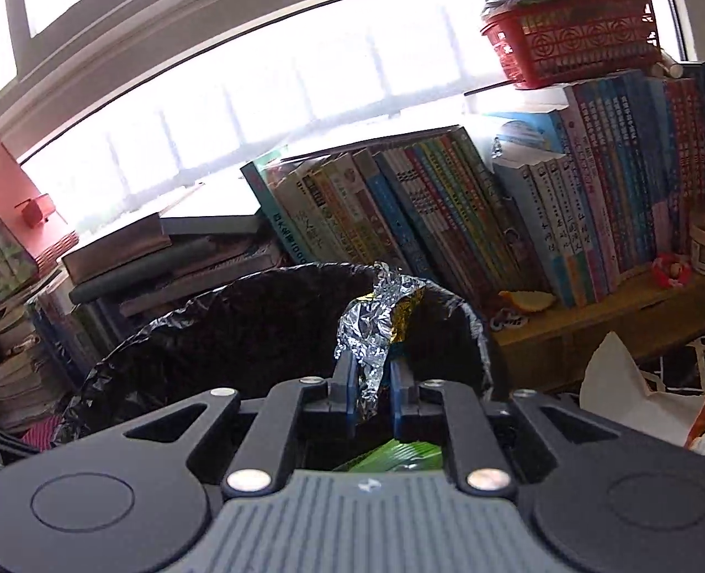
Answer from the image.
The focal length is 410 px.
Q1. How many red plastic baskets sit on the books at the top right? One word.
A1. One

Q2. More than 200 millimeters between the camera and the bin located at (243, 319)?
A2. Yes.

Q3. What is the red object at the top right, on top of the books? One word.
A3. Basket

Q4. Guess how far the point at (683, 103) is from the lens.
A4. 307 millimeters.

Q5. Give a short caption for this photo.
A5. Gripper holding crumpled foil over a bin

